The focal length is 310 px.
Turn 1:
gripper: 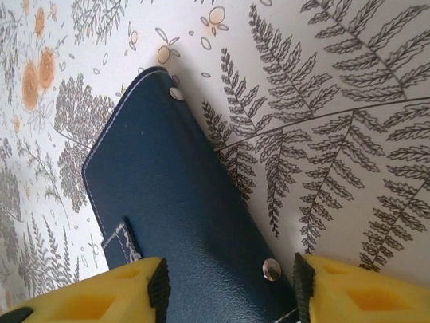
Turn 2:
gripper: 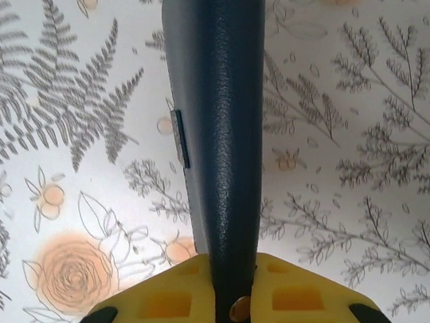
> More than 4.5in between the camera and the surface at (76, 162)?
Yep.
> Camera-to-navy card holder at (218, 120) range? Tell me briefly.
3.0in from the camera.
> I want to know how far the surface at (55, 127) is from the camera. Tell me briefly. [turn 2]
It's roughly 6.3in from the lens.
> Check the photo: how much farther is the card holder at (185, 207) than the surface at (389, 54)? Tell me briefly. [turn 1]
Around 1.4in deeper.
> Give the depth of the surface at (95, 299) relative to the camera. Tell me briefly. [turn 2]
Around 6.5in.
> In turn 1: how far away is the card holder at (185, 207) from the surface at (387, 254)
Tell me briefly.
2.5in
